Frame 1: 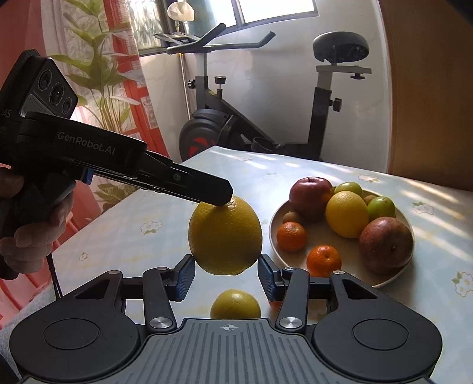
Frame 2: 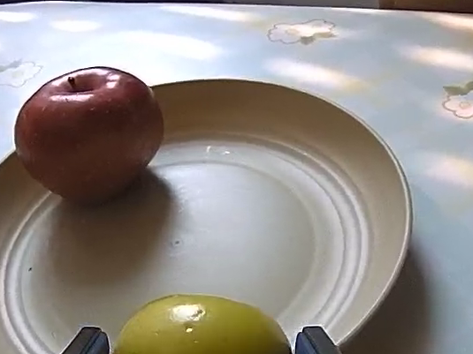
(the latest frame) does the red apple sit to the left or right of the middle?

Left.

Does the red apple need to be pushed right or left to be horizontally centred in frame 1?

Left.

